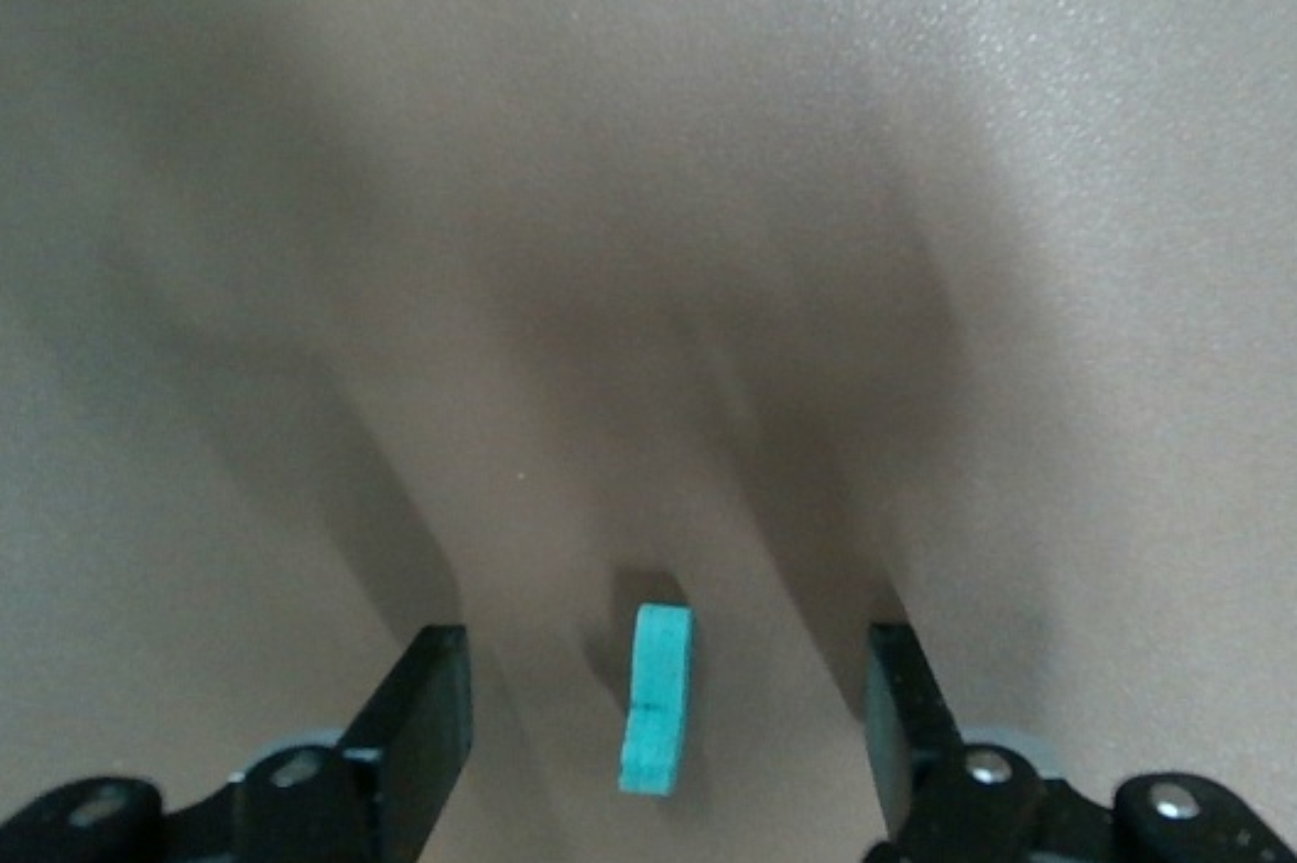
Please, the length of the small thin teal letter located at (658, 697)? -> approx. 29 millimetres
